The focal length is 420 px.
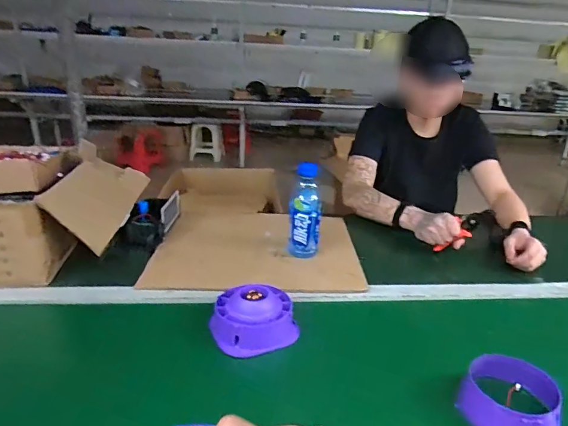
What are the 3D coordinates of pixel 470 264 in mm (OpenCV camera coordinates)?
(466, 129, 1023)

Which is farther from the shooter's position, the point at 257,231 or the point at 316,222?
the point at 257,231

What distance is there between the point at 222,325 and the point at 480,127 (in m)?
1.072

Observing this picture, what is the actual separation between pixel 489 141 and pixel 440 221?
552 millimetres

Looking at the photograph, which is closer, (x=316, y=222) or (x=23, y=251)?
(x=23, y=251)

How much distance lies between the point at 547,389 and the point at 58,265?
0.848 m

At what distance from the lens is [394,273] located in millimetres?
1105

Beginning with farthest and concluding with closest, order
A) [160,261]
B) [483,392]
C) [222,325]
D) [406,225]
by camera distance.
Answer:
[406,225] → [160,261] → [222,325] → [483,392]

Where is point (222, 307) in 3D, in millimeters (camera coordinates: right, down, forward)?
(-100, 157, 700)

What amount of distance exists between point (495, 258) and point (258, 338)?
656 mm

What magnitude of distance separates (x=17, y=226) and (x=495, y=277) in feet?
3.319

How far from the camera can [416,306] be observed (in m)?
0.816

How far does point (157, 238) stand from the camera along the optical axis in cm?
95.3

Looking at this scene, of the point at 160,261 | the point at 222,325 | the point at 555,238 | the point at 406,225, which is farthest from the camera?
the point at 555,238

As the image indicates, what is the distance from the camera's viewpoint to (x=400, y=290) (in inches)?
33.41

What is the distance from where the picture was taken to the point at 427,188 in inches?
56.57

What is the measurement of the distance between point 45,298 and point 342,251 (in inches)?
24.16

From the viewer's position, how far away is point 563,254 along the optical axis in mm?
1193

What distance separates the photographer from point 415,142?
140.0cm

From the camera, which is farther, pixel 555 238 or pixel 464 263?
pixel 555 238

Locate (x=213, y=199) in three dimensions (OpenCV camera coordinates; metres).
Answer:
(-0.290, -0.056, 1.751)

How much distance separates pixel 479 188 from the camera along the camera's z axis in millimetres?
1263

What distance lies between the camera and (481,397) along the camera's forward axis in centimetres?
53.0
